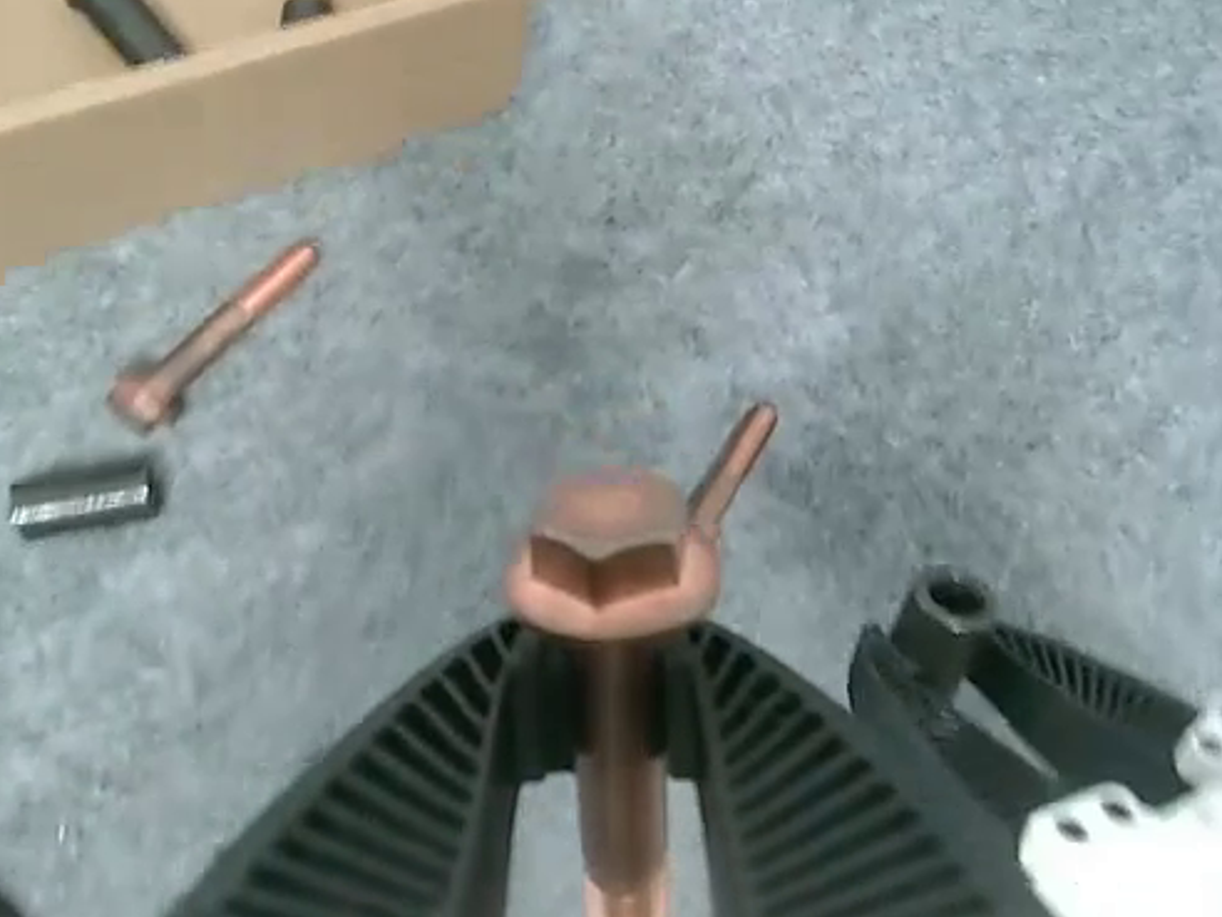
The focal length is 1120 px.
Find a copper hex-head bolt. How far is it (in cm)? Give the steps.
Position in the image: (147, 388)
Endpoints: (123, 419), (300, 241)
Apparent size = sqrt((300 - 123)^2 + (419 - 241)^2) = 251 px
True size: about 6.2 cm
Depth = focal length * true size / apparent size = 1120 * 6.2 / 251 = 27.7 cm
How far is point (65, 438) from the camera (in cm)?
27.4
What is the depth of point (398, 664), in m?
0.29
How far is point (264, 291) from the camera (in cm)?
28.9
